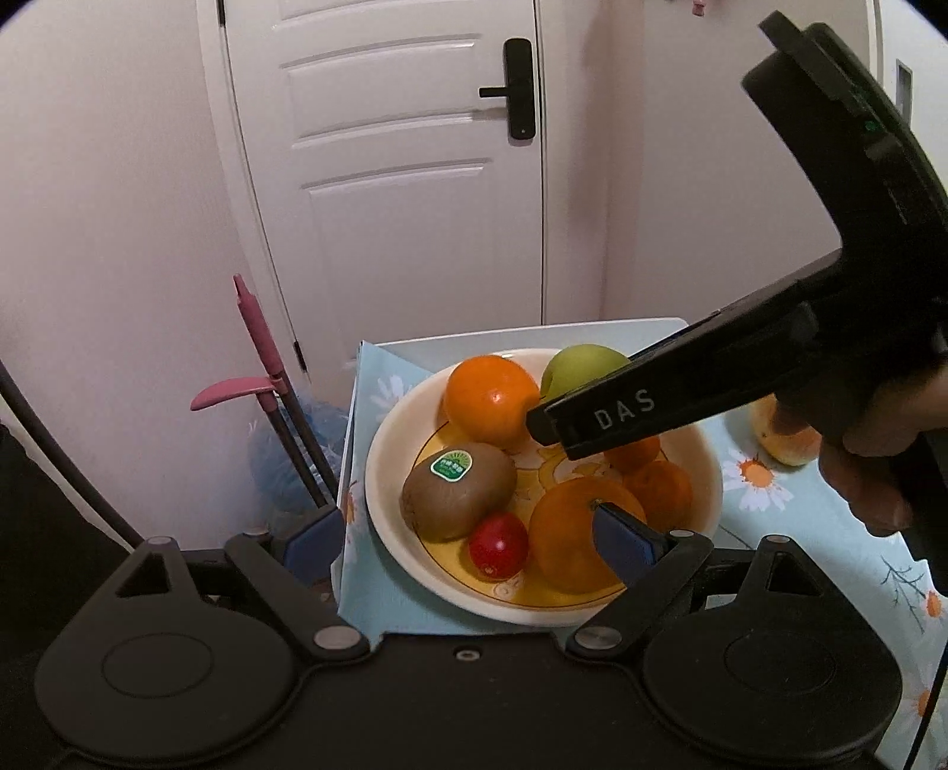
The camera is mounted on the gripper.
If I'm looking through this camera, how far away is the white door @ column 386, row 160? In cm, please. It's about 97 cm away.
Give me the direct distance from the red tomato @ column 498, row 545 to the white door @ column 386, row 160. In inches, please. ~41 in
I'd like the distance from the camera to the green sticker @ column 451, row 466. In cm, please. The camera is 22 cm from the green sticker @ column 451, row 466.
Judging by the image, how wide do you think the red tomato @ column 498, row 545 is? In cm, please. About 3 cm.
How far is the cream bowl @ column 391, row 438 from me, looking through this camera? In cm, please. Around 26 cm.
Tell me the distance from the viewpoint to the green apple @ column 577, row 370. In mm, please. It's roughly 199 mm from the lens.
